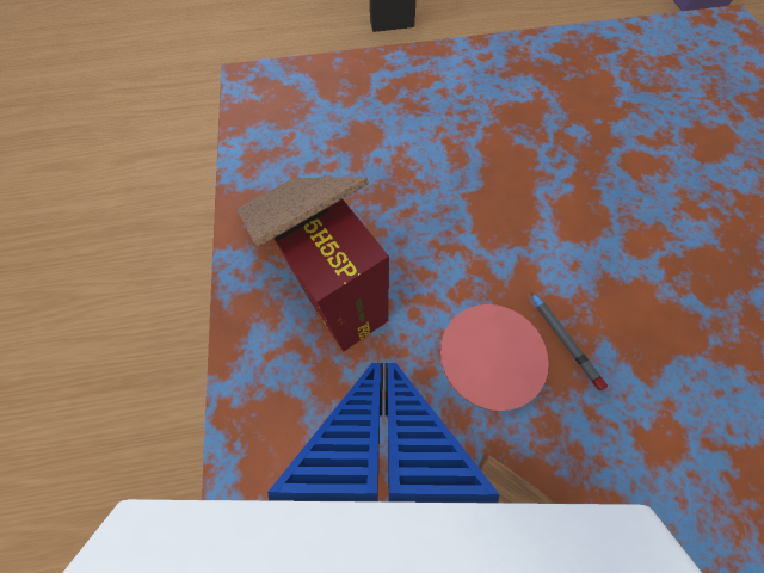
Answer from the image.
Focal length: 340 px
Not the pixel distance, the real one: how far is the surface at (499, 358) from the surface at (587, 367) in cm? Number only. 7.0
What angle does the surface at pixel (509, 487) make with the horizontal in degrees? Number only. 0
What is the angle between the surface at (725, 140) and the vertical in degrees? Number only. 90
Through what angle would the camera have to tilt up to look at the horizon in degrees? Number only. 67
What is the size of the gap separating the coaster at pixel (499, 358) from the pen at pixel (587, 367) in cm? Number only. 1.3
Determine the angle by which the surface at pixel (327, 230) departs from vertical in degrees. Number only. 90
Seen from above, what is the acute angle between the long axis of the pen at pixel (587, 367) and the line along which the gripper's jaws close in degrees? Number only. 62
